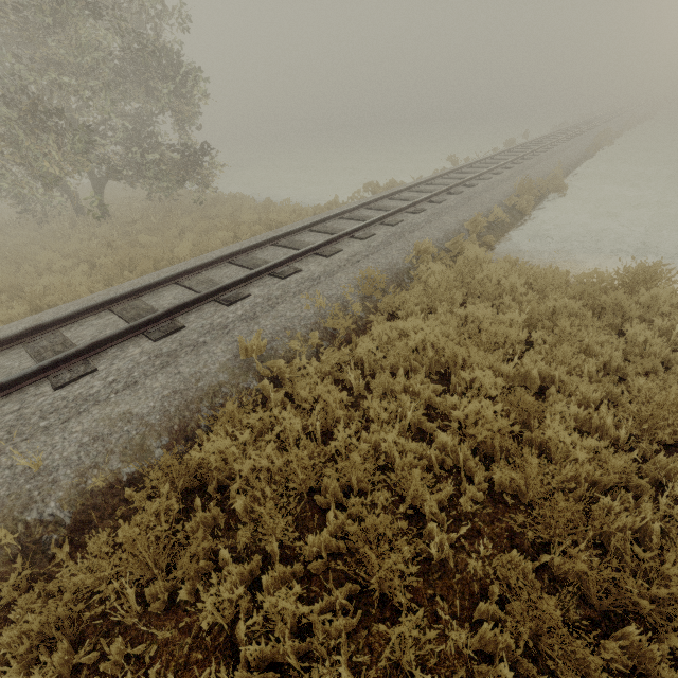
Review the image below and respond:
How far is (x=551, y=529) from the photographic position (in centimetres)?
307

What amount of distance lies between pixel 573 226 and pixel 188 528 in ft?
43.5

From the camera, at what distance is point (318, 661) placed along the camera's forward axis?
264cm

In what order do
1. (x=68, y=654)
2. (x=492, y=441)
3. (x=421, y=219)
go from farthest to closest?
(x=421, y=219) > (x=492, y=441) > (x=68, y=654)

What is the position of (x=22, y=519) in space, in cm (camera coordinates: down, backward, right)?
(180, -337, -314)

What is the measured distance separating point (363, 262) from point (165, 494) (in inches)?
241

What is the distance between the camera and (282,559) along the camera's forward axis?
3.27m

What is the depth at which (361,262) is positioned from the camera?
801cm

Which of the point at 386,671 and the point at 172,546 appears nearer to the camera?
the point at 386,671

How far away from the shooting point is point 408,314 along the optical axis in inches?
258

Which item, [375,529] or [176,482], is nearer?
[375,529]

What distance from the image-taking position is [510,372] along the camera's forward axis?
192 inches

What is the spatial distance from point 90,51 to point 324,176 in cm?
1697

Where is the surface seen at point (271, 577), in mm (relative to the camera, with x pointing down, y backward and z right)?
(2044, -2900, -576)

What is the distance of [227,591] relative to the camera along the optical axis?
2740 millimetres

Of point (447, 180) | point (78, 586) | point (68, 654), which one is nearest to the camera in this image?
point (68, 654)

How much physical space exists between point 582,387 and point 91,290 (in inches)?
410

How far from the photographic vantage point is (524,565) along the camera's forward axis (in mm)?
2857

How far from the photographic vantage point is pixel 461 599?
9.50 ft

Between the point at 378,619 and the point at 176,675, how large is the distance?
1.63m

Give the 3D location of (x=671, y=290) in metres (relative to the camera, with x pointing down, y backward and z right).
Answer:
(-0.82, -5.73, 5.62)

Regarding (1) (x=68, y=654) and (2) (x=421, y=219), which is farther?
(2) (x=421, y=219)
